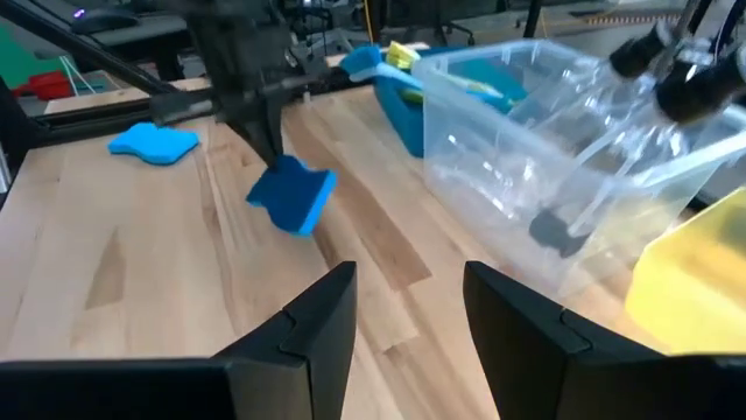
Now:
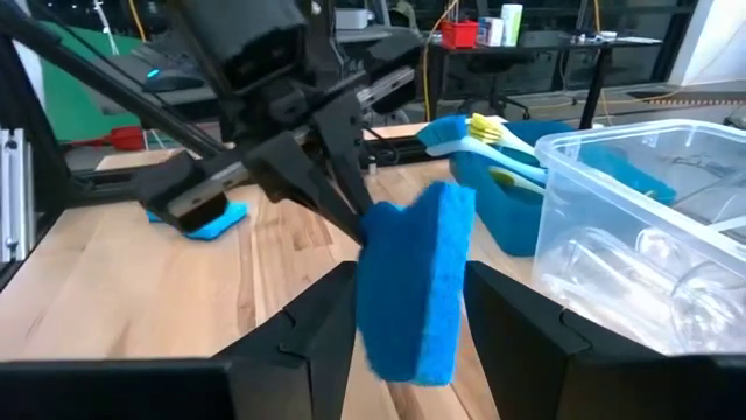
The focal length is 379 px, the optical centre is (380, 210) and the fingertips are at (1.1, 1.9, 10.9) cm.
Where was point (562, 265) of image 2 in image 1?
[445, 157]
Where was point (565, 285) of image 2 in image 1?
[450, 172]
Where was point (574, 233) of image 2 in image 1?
[448, 132]
